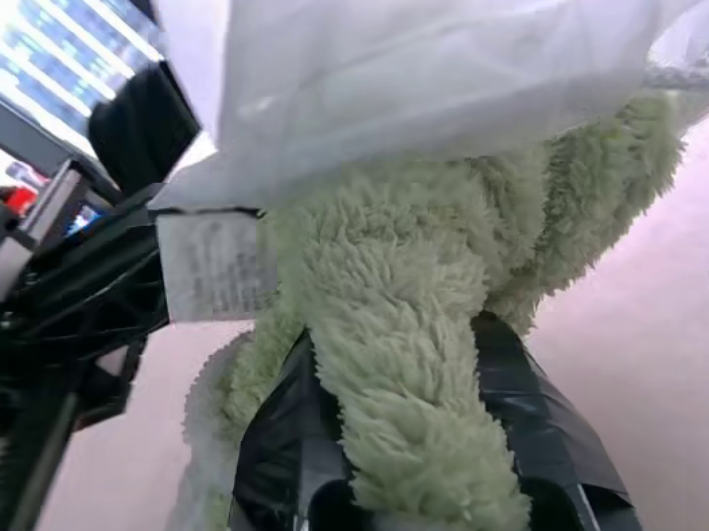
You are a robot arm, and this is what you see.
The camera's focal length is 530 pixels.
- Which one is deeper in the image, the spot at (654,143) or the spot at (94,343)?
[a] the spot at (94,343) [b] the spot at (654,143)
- a
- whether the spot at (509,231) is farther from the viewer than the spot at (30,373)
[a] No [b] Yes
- a
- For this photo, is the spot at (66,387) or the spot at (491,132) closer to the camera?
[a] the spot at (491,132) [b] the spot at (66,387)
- a
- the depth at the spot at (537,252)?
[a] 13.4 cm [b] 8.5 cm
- b
